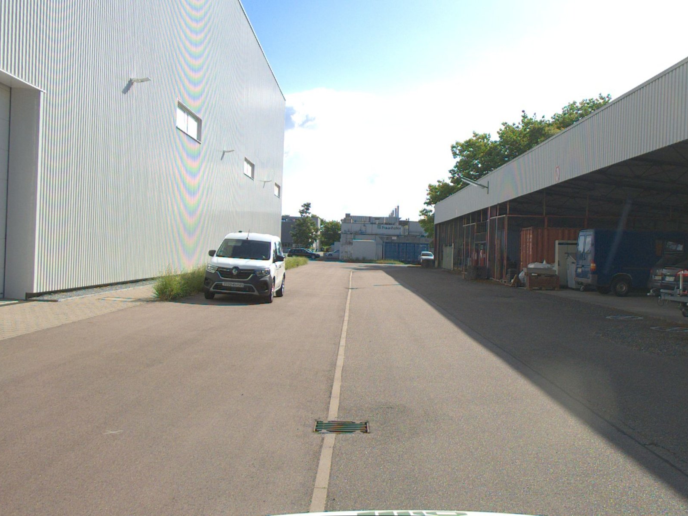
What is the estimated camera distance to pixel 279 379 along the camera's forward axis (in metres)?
8.34

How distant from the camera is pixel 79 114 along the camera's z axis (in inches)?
692

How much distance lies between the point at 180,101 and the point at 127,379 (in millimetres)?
20934

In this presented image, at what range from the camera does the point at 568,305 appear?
1987 cm

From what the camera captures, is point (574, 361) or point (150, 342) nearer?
point (574, 361)

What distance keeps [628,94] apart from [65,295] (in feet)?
50.3

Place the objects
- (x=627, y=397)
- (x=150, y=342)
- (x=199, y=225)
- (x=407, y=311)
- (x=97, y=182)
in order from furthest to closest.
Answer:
(x=199, y=225) → (x=97, y=182) → (x=407, y=311) → (x=150, y=342) → (x=627, y=397)

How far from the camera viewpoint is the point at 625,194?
39412 millimetres

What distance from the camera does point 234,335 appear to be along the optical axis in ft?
39.5

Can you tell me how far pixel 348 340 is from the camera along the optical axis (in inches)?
481

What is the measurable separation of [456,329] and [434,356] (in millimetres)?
3547

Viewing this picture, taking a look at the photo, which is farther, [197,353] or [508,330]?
[508,330]

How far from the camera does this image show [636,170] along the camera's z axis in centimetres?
3061

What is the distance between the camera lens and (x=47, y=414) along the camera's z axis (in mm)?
6196

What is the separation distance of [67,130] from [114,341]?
823cm

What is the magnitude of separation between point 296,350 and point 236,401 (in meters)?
3.72

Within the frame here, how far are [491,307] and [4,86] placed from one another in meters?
12.7

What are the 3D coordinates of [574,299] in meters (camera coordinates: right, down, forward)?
(7.43, 1.27, 22.04)

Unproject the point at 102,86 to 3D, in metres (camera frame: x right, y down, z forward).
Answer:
(-6.52, -4.42, 19.09)

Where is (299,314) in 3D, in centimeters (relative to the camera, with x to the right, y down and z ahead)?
(-104, 125, 1634)

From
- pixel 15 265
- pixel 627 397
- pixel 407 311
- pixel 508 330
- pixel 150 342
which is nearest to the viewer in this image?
pixel 627 397

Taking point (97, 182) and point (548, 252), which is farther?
point (548, 252)

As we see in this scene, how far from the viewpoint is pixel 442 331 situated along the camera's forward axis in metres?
13.3
